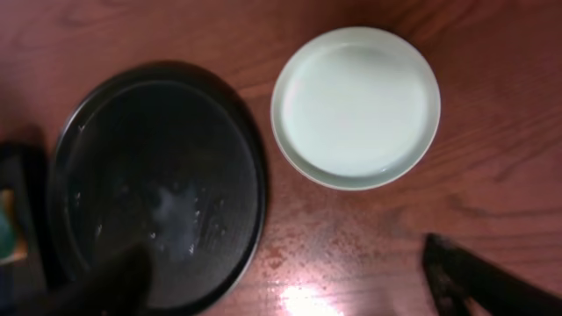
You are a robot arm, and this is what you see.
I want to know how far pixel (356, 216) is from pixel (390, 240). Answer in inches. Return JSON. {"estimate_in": 1.8}
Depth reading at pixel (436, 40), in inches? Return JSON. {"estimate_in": 12.9}
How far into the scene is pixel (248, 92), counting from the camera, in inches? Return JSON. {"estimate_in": 15.2}
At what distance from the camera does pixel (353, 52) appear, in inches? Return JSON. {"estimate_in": 13.6}
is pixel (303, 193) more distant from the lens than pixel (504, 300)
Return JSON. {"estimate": true}
